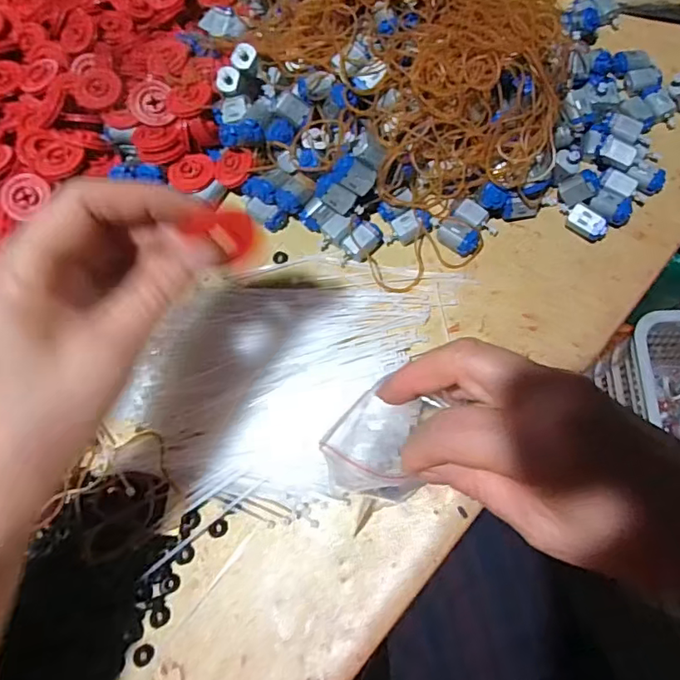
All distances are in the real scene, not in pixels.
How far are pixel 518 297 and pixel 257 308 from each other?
0.178 m

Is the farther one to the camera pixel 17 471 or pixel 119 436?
pixel 119 436

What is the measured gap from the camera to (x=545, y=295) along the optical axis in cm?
34.9

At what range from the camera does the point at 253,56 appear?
1.196ft

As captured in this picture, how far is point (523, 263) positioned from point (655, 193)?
113 millimetres

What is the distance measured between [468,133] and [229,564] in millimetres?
301

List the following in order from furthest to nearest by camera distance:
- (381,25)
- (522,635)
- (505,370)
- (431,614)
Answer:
(431,614)
(522,635)
(381,25)
(505,370)

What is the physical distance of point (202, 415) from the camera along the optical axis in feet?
1.176

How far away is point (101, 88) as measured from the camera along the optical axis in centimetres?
39.3

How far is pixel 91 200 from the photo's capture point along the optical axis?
0.220 m

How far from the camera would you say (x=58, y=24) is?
42.5 cm

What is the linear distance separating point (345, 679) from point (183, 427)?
0.541ft

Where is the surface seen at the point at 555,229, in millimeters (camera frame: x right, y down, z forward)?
(157, -81, 360)

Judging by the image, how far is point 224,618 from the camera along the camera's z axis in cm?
33.4

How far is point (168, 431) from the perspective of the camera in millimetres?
354

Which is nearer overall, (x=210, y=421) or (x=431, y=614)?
(x=210, y=421)

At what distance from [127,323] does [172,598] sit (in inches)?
7.30

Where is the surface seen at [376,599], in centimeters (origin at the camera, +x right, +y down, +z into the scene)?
(2.3, 13.9, 32.0)

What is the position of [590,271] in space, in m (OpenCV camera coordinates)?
(0.176, -0.049, 0.348)

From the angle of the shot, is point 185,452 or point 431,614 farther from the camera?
point 431,614

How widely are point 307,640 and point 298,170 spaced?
0.280 meters

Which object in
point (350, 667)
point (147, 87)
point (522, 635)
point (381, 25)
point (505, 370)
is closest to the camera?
point (505, 370)

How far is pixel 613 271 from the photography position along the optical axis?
13.51 inches
